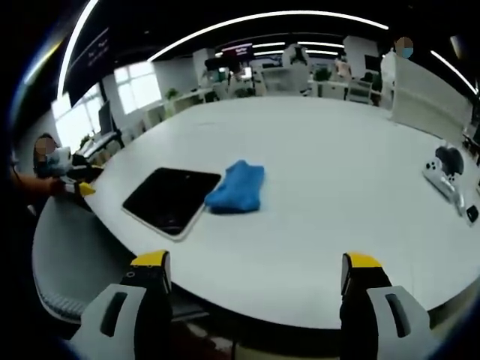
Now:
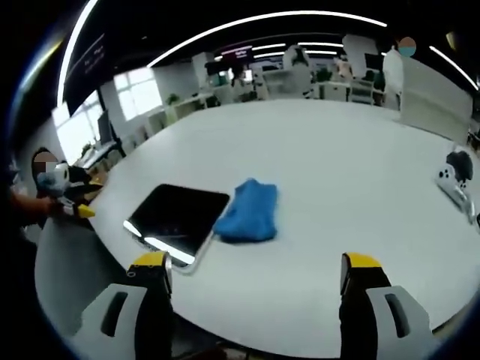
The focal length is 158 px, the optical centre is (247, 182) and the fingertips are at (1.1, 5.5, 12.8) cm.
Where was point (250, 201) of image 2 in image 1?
[238, 179]
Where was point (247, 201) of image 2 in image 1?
[236, 178]
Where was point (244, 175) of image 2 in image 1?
[235, 158]
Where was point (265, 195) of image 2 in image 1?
[253, 174]
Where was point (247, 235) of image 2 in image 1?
[234, 206]
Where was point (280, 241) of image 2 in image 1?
[264, 214]
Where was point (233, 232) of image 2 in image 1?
[221, 203]
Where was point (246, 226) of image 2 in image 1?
[233, 199]
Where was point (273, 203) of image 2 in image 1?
[260, 181]
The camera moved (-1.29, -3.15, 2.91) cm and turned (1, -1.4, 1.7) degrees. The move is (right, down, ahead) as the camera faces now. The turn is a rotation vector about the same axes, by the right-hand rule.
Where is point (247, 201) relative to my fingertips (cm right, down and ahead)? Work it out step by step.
Same point in image 1: (236, 178)
Lens distortion: small
Corrected for the turn = (236, 178) rotated by (-1, 1.4, -1.7) degrees = (240, 181)
Disparity in y = 181 − 201 = -20 px
Pixels from centre = 181 − 182 = -1 px
Depth = (focal length × move down − pixels from centre × move ahead) ÷ disparity = (158 × (-3.15) − (-1) × 2.91) ÷ (-20) = (-497.7 − (-2.91)) ÷ (-20) = -494.79 ÷ (-20) = 24.7 cm
Right of the camera = (x − centre x) × depth ÷ focal length = (247 − 247) × 24.7 ÷ 158 = 0.0 cm
Down from the camera = (y − centre y) × depth ÷ focal length = (201 − 182) × 24.7 ÷ 158 = 3.0 cm
From the fingertips = (right, down, depth) − fingertips = (0.0, 3.0, 24.7) − (1.1, 5.5, 12.8) = (-1.1, -2.5, 11.9) cm
Between the fingers? no
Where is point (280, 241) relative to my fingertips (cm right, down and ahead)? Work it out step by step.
Same point in image 1: (264, 214)
Lens distortion: too large to triangulate
Depth by eye ≈ 20.5 cm
Right of the camera ≈ 4.5 cm
Down from the camera ≈ 8.2 cm
From the fingertips = (right, down, depth) − fingertips = (4.5, 8.2, 20.5) − (1.1, 5.5, 12.8) = (3.4, 2.7, 7.7) cm
Between the fingers? no
